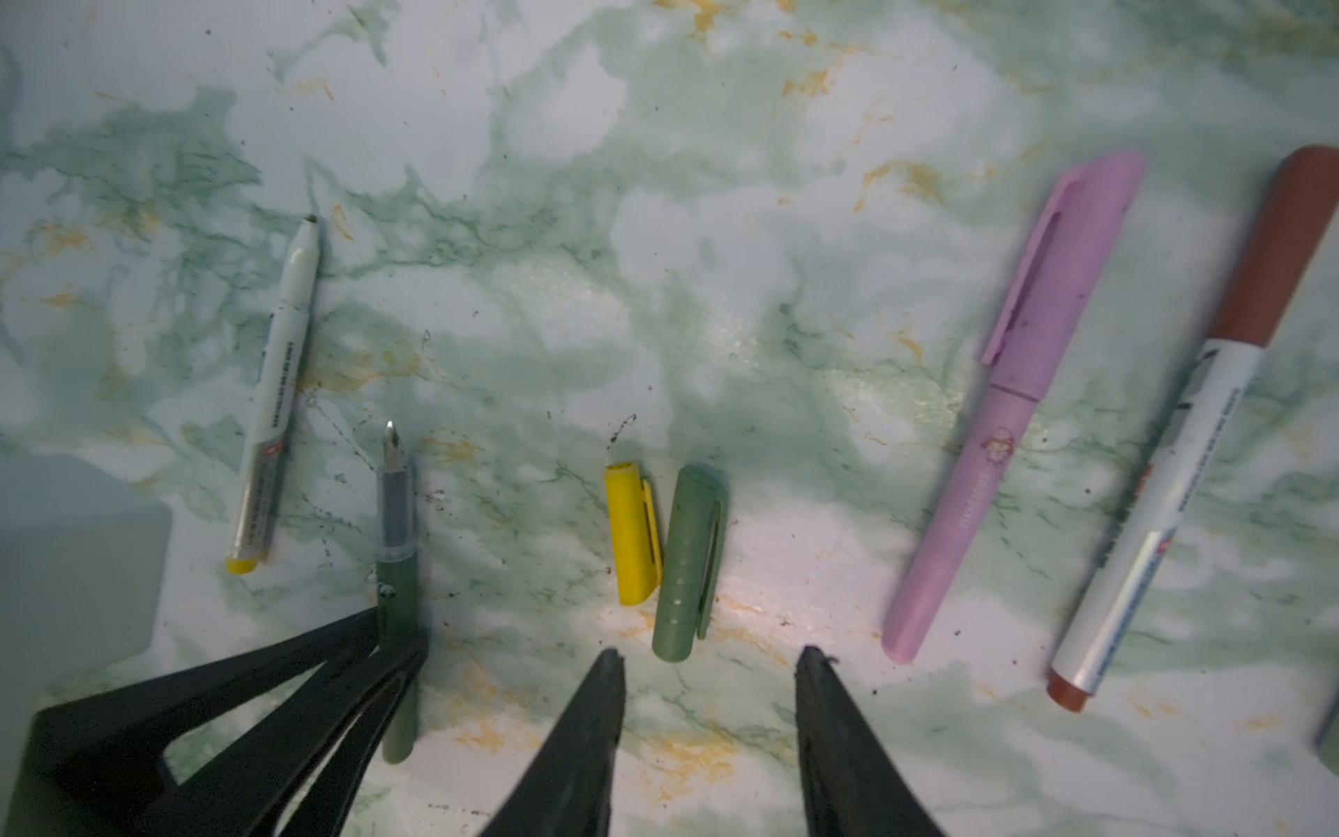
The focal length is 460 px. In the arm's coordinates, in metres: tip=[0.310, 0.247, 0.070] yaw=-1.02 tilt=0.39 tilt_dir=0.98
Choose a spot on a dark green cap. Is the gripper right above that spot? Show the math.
Dark green cap: at (687, 566)
Spot straight below the gripper: (732, 552)
Offset right in the image ≈ -0.013 m
Offset up in the image ≈ 0.001 m
Image right, in the arm's axes = (cos(yaw), sin(yaw)) = (cos(-1.02), sin(-1.02)) = (0.523, -0.852)
Image up, in the arm's axes = (-sin(yaw), cos(yaw)) = (0.852, 0.523)
Move = offset right · image right + offset up · image up = -0.013 · (0.523, -0.852) + 0.001 · (0.852, 0.523) = (-0.006, 0.012) m
New position = tip + move = (0.310, 0.247) + (-0.006, 0.012) = (0.304, 0.259) m
Distance to move = √((-0.006)² + 0.012²) = 0.013 m
Lined up (within 0.02 m)? 0.013 < 0.02, so yes
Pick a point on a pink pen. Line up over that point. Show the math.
Pink pen: at (1015, 405)
Spot straight below the gripper: (732, 552)
Offset right in the image ≈ 0.074 m
Offset up in the image ≈ 0.048 m
Image right, in the arm's axes = (cos(yaw), sin(yaw)) = (cos(-1.02), sin(-1.02)) = (0.523, -0.852)
Image up, in the arm's axes = (-sin(yaw), cos(yaw)) = (0.852, 0.523)
Move = offset right · image right + offset up · image up = 0.074 · (0.523, -0.852) + 0.048 · (0.852, 0.523) = (0.080, -0.038) m
New position = tip + move = (0.310, 0.247) + (0.080, -0.038) = (0.390, 0.209) m
Distance to move = √(0.080² + (-0.038)²) = 0.089 m
Lined up already (within 0.02 m)? 0.089 ≥ 0.02, so no
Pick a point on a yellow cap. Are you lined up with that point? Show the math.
Yellow cap: at (632, 532)
Spot straight below the gripper: (732, 552)
Offset right in the image ≈ -0.030 m
Offset up in the image ≈ 0.008 m
Image right, in the arm's axes = (cos(yaw), sin(yaw)) = (cos(-1.02), sin(-1.02)) = (0.523, -0.852)
Image up, in the arm's axes = (-sin(yaw), cos(yaw)) = (0.852, 0.523)
Move = offset right · image right + offset up · image up = -0.030 · (0.523, -0.852) + 0.008 · (0.852, 0.523) = (-0.009, 0.030) m
New position = tip + move = (0.310, 0.247) + (-0.009, 0.030) = (0.301, 0.277) m
Distance to move = √((-0.009)² + 0.030²) = 0.031 m
Lined up (within 0.02 m)? 0.031 ≥ 0.02, so no
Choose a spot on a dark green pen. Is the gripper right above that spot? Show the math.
Dark green pen: at (396, 536)
Spot straight below the gripper: (732, 552)
Offset right in the image ≈ -0.120 m
Offset up in the image ≈ -0.001 m
Image right, in the arm's axes = (cos(yaw), sin(yaw)) = (cos(-1.02), sin(-1.02)) = (0.523, -0.852)
Image up, in the arm's axes = (-sin(yaw), cos(yaw)) = (0.852, 0.523)
Move = offset right · image right + offset up · image up = -0.120 · (0.523, -0.852) + (-0.001) · (0.852, 0.523) = (-0.064, 0.102) m
New position = tip + move = (0.310, 0.247) + (-0.064, 0.102) = (0.246, 0.349) m
Distance to move = √((-0.064)² + 0.102²) = 0.120 m
Lined up (within 0.02 m)? 0.120 ≥ 0.02, so no
